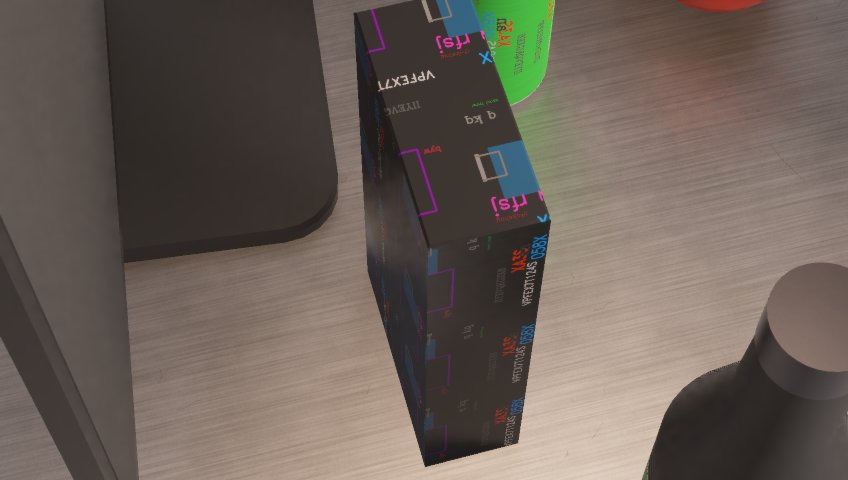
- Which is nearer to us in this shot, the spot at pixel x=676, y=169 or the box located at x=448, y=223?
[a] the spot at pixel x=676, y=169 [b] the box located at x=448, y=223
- b
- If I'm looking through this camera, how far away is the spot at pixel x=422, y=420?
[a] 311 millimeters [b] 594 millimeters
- b
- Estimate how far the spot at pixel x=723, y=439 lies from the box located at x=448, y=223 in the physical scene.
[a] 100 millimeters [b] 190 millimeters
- a
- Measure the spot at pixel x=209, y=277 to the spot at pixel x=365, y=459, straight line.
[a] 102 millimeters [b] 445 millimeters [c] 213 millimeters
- a
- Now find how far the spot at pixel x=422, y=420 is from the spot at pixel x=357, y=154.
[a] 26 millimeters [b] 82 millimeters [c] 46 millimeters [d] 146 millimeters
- d
